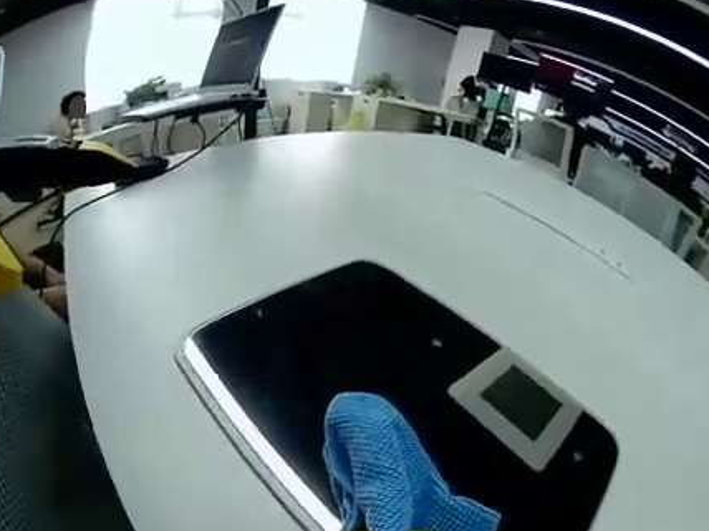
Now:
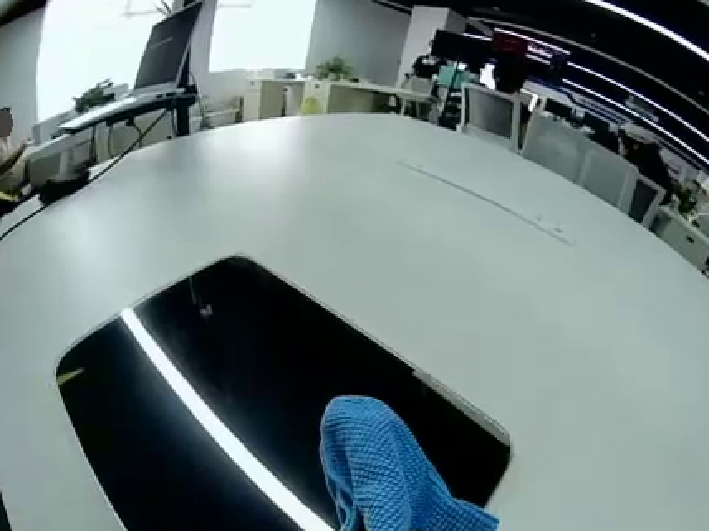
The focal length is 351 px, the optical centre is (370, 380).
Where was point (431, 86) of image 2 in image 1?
[476, 108]
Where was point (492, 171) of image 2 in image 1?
[554, 201]
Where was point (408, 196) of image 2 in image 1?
[494, 221]
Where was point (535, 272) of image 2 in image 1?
[608, 300]
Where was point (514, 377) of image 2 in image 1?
[607, 387]
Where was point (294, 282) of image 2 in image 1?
[425, 289]
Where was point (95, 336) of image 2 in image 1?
[231, 314]
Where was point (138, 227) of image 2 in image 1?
[246, 218]
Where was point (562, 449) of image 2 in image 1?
[644, 446]
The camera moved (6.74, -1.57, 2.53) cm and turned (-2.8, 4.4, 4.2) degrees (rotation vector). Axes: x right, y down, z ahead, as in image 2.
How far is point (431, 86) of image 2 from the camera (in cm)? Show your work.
Match in image 1: (476, 108)
Lens distortion: too large to triangulate
Depth ≈ 282.0 cm
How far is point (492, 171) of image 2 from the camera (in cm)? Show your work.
Match in image 1: (554, 201)
Lens distortion: too large to triangulate
Depth ≈ 56.6 cm
